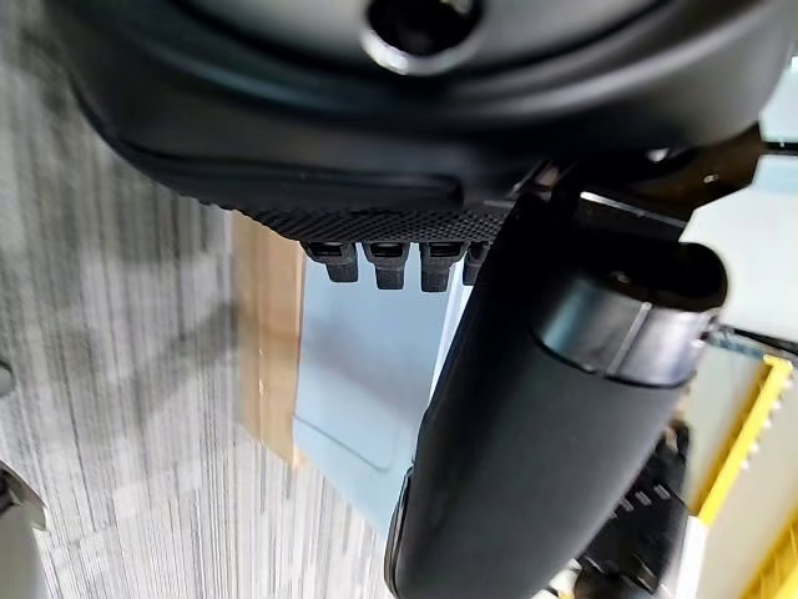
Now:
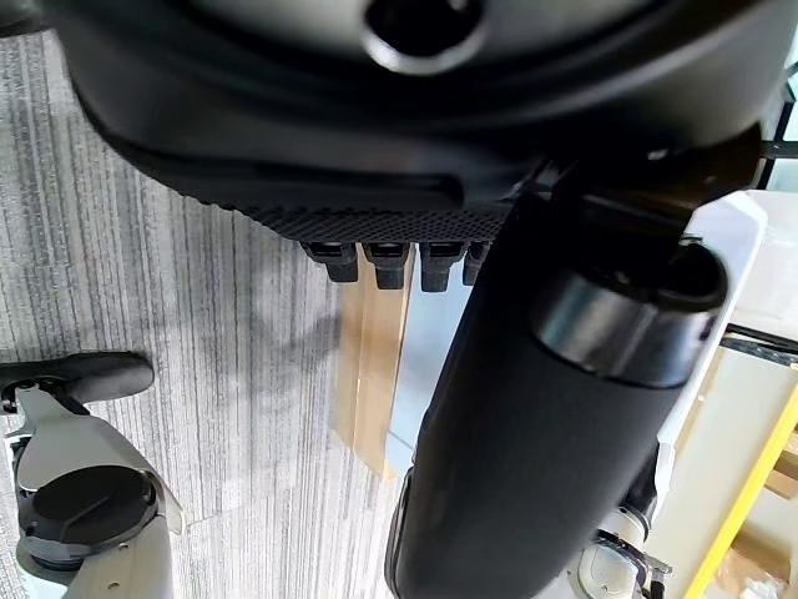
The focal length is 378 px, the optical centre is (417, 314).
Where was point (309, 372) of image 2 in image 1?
[206, 365]
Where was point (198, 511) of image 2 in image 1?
[87, 523]
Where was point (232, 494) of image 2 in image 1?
[126, 502]
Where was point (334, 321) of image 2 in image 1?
[230, 310]
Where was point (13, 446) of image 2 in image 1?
out of view
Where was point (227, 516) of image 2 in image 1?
[123, 525]
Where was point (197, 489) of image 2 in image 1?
[83, 500]
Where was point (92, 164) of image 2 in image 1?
out of view
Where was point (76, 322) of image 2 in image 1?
out of view
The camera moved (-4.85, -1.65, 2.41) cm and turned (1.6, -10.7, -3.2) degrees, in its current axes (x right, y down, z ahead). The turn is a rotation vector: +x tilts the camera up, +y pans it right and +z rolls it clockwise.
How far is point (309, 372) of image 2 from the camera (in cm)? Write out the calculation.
Same point in image 1: (206, 365)
Lens distortion: small
Corrected for the turn = (206, 365) rotated by (-1.6, 10.7, 3.2) degrees = (288, 362)
Shift in x = 288 - 309 = -21 px
Pixels from centre = 288 - 417 = -129 px
Depth = (focal length * move right - pixels from centre * move ahead) / shift = (378 * (-4.85) - (-129) * 2.41) / (-21) = (-1833.3 - (-310.89)) / (-21) = -1522.41 / (-21) = 72.5 cm
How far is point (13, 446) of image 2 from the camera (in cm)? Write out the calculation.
Same point in image 1: out of view, so can't triangulate
Depth by eye: about 33.2 cm
